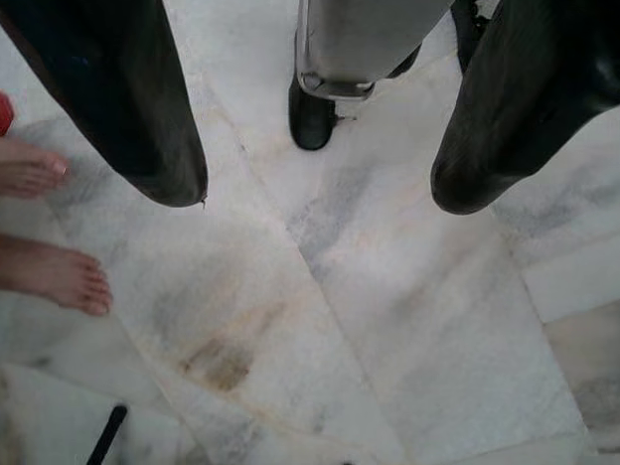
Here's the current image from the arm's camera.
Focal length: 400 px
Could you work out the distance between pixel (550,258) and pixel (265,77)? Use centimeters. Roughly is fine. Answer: About 56 cm apart.
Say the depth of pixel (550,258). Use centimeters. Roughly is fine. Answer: Estimated at 67 cm.
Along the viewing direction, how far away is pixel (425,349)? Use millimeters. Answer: Roughly 693 mm.
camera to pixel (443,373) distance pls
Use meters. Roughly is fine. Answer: Maybe 0.70 m.
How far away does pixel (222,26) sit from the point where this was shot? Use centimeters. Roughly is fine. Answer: Somewhere near 60 cm.
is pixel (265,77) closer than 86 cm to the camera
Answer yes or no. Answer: Yes
